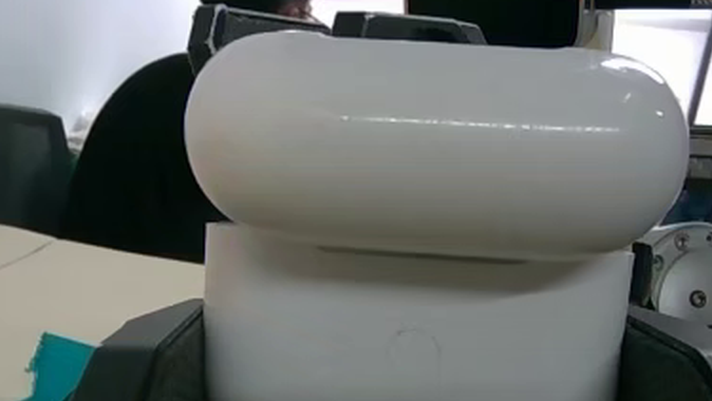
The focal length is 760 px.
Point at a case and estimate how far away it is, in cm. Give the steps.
Location: (431, 316)
Endpoints: (206, 250), (629, 272)
Span in pixels = sqrt((629 - 206)^2 + (272 - 250)^2) = 424 px
Physical span: about 4.9 cm
Distance from the camera = focal length * physical span / span in pixels = 760 * 4.9 / 424 = 8.8 cm
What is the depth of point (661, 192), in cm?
7.5
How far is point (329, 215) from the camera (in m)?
0.076
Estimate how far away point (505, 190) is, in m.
0.074
